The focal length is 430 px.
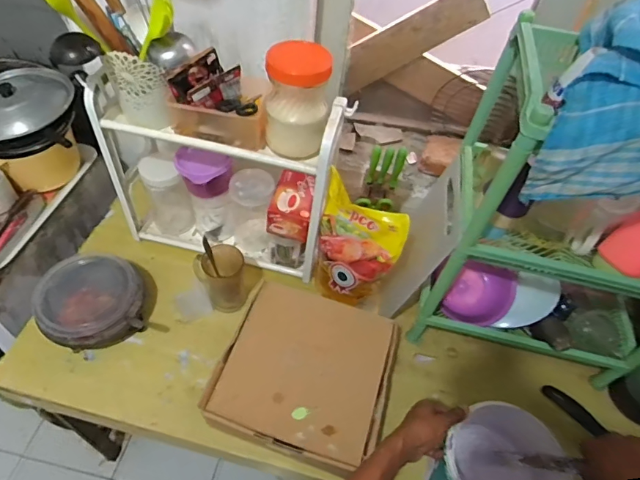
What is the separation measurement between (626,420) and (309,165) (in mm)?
768

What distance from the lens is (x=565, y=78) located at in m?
0.498

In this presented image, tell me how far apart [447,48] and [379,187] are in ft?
2.917

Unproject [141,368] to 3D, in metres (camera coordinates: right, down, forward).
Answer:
(-0.334, 0.240, 0.792)

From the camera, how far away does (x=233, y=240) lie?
0.977 metres

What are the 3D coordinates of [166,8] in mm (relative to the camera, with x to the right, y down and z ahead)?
(-195, -293, 542)

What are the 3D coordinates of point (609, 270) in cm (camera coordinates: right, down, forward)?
(46.1, 4.8, 71.0)

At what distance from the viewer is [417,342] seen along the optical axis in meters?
0.864

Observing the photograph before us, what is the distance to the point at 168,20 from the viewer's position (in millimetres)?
551

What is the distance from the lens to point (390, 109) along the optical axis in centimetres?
101.4

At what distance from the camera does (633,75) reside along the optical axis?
1.476ft

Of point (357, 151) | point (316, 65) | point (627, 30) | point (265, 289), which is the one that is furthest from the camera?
point (357, 151)

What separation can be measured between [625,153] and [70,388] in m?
0.908

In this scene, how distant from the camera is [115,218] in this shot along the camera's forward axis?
3.191ft

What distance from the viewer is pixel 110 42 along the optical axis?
65.3cm

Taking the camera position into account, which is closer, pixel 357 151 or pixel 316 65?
pixel 316 65

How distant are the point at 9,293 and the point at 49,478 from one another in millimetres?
773

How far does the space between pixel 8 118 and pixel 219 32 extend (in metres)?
0.447

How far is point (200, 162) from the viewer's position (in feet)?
2.709

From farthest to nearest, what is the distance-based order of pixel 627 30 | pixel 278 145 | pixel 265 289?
pixel 265 289
pixel 278 145
pixel 627 30

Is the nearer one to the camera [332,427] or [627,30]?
[627,30]

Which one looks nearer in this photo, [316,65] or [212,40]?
[316,65]

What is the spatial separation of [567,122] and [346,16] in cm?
51.9
